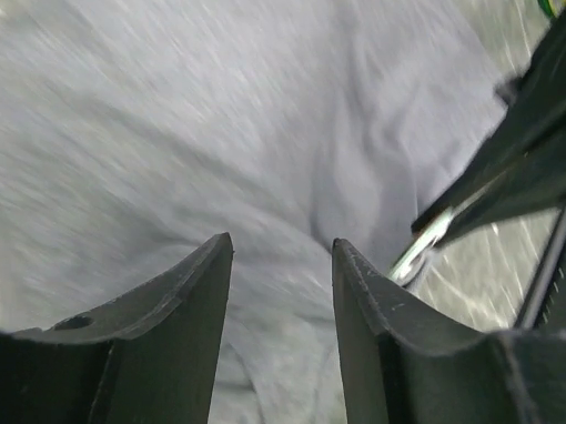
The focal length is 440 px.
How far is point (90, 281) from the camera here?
26.0 centimetres

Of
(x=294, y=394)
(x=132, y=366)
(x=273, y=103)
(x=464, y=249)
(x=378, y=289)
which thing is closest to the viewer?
(x=132, y=366)

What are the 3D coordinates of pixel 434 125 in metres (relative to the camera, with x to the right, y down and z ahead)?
(0.149, -0.085, 0.419)

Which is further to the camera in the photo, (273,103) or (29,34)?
(273,103)

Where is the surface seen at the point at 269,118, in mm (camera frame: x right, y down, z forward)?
(-10, -72, 332)

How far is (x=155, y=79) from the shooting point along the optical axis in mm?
294

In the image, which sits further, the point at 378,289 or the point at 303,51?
the point at 303,51

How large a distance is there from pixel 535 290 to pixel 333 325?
262mm

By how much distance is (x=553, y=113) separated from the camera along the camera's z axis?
0.538 feet

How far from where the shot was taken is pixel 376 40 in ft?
1.31

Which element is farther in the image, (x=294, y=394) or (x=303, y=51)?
(x=303, y=51)

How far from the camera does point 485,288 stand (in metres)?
0.42

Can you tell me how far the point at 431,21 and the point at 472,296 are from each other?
28.4cm

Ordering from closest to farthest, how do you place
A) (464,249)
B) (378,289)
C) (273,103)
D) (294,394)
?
(378,289), (294,394), (273,103), (464,249)

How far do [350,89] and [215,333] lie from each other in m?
0.29

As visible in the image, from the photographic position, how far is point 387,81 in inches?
15.63

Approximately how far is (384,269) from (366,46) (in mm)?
203

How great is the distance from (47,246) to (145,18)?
0.543 ft

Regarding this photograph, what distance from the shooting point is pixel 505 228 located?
44.7cm

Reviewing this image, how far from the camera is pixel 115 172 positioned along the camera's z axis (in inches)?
10.84

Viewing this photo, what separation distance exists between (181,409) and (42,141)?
222 millimetres

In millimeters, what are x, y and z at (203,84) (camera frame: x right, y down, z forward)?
(-57, -92, 311)

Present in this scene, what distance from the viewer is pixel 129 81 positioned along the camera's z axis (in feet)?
0.94
